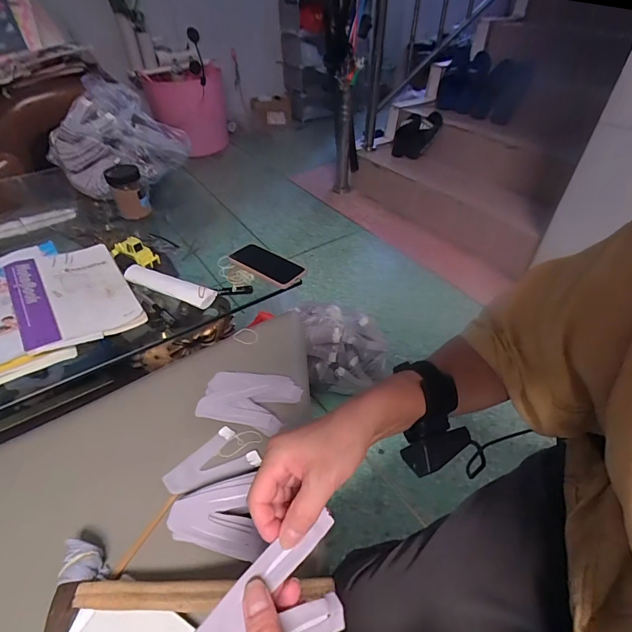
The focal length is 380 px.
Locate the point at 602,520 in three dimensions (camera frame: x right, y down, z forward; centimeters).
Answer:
(25.8, 18.5, 33.8)

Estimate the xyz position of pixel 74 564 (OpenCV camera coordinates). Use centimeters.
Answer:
(-26.1, 26.8, 40.4)

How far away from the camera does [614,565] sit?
312 mm

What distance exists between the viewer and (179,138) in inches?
42.78

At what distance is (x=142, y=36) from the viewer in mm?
2243

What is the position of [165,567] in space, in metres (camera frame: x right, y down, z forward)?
(-0.174, 0.291, 0.434)

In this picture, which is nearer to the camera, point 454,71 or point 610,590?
point 610,590

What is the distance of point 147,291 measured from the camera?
2.377ft

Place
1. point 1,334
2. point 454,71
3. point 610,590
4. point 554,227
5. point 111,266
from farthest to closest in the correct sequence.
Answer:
point 454,71
point 554,227
point 111,266
point 1,334
point 610,590

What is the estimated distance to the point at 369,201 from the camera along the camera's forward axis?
206.4 cm

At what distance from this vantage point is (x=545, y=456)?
49.3 cm

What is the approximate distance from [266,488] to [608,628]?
300 millimetres

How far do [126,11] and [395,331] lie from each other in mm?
2390

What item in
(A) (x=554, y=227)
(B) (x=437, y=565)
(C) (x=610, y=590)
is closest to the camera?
(C) (x=610, y=590)

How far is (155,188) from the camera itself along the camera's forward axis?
3.779ft

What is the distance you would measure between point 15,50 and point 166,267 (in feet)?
3.753

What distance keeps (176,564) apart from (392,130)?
254.2cm

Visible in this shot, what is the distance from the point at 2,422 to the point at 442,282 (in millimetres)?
1449

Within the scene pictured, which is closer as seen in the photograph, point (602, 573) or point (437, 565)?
point (602, 573)

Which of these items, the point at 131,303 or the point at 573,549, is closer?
the point at 573,549

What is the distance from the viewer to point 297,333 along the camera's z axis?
0.719m

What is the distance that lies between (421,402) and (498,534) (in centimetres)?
19.0

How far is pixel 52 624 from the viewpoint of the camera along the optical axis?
14.86 inches
